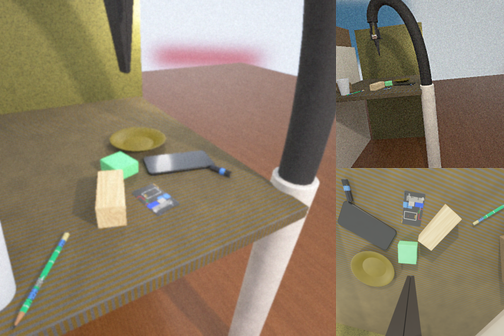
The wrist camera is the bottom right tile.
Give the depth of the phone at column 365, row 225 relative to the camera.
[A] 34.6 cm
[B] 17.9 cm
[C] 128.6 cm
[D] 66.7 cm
[A] 34.6 cm
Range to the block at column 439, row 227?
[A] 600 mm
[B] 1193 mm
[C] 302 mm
[C] 302 mm
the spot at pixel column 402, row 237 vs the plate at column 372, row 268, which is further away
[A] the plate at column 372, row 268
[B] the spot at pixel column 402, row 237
[A] the plate at column 372, row 268
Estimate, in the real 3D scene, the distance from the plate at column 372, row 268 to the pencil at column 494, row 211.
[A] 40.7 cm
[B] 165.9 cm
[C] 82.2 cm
[A] 40.7 cm
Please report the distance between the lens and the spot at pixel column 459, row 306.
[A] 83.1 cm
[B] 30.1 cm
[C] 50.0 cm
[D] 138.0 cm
[C] 50.0 cm
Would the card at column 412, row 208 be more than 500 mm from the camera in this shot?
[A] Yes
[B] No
[B] No
